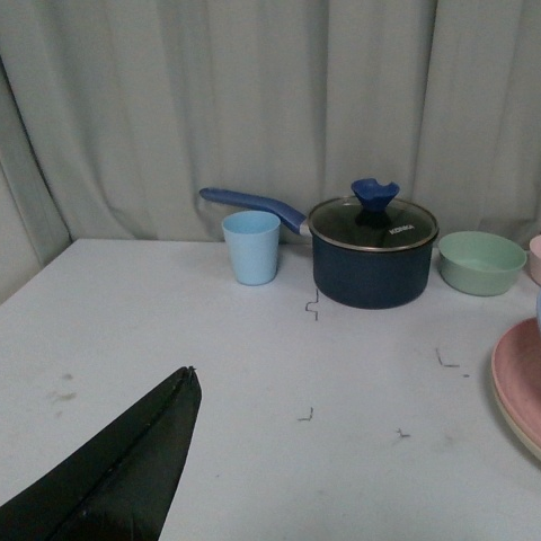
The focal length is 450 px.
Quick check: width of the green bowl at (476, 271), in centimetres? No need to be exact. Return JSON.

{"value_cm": 11}

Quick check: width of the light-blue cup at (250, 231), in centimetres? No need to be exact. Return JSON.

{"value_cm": 6}

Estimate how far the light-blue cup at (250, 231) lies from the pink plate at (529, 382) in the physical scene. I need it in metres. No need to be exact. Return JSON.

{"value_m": 0.40}

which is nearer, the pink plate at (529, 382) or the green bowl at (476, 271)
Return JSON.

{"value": "pink plate"}

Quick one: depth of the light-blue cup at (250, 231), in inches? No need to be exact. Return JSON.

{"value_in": 25}

